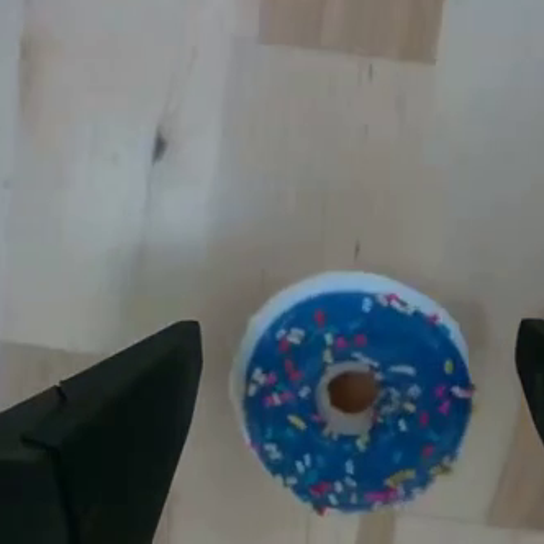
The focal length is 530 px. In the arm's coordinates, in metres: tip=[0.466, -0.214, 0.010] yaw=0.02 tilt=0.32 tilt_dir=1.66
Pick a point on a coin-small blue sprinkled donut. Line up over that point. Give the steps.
Coin-small blue sprinkled donut: pixel (353, 390)
Spot straight below the gripper: (364, 346)
Offset right in the picture ≈ -0.003 m
Offset up in the picture ≈ -0.008 m
Picture right, in the arm's axes = (cos(yaw), sin(yaw)) = (cos(0.02), sin(0.02)) = (1.000, 0.020)
Picture up, in the arm's axes = (-sin(yaw), cos(yaw)) = (-0.020, 1.000)
Move = offset right * picture right + offset up * picture up = -0.003 * (1.000, 0.020) + (-0.008) * (-0.020, 1.000) = (-0.003, -0.008) m
New position = tip + move = (0.466, -0.214) + (-0.003, -0.008) = (0.463, -0.222) m
Distance to move = sqrt((-0.003)^2 + (-0.008)^2) = 0.009 m
Lined up already (within 0.02 m)? 0.009 < 0.02, so yes
